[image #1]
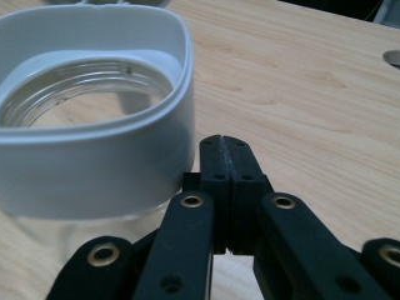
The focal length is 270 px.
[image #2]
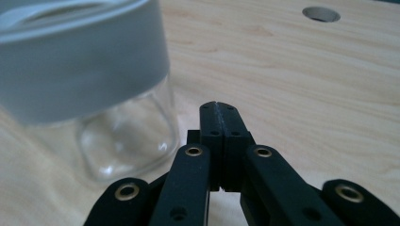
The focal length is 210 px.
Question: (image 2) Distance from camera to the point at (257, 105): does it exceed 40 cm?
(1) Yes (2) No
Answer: (2)

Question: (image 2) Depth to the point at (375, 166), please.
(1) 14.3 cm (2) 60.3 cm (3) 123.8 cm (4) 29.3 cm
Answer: (1)

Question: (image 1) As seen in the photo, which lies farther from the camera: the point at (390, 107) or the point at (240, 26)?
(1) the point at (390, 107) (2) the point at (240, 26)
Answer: (2)

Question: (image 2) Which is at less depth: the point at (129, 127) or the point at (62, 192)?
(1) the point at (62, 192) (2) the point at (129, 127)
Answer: (1)

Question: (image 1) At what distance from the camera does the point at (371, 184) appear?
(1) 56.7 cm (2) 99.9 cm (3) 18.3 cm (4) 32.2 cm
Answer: (3)

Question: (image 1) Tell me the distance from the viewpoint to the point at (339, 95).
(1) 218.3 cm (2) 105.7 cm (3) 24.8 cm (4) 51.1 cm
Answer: (3)

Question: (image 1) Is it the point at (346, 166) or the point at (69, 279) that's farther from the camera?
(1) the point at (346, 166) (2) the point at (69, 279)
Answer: (1)

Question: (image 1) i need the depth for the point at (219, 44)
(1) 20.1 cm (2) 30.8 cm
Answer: (2)

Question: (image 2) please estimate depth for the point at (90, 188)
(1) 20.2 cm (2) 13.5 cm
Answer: (2)

